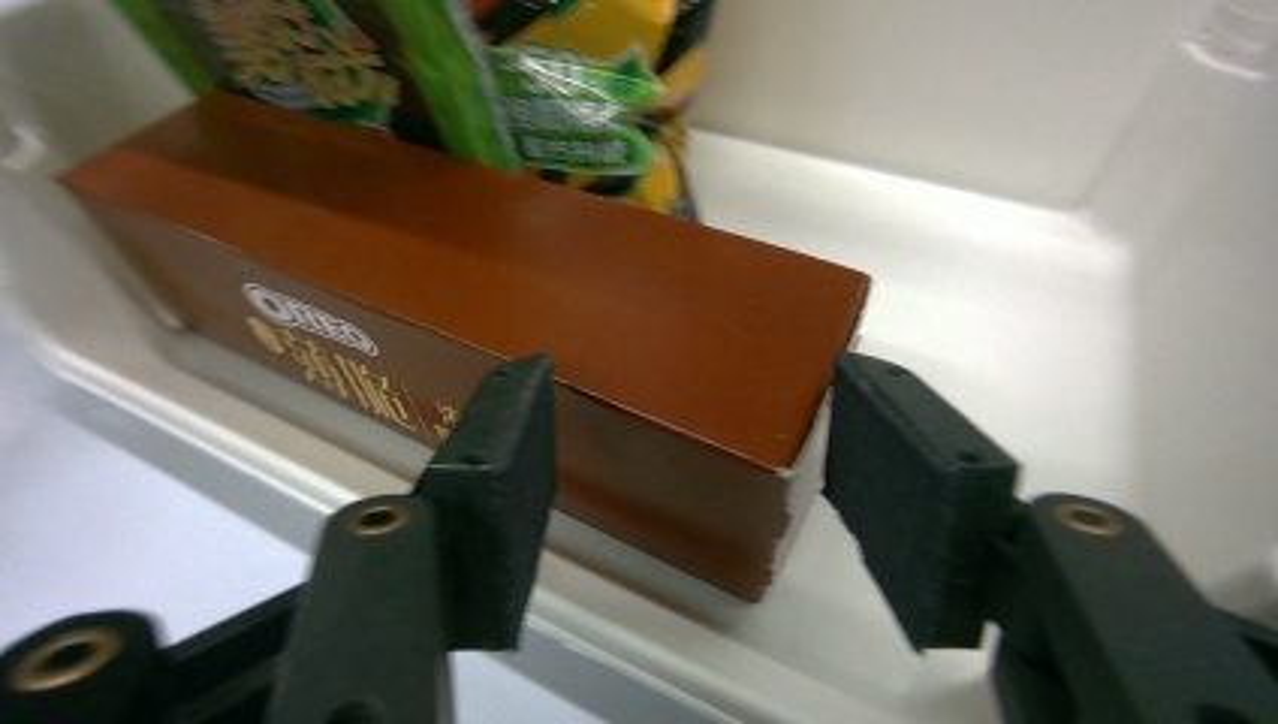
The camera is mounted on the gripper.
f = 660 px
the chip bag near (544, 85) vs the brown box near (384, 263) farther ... the chip bag
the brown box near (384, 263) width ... 6.5 centimetres
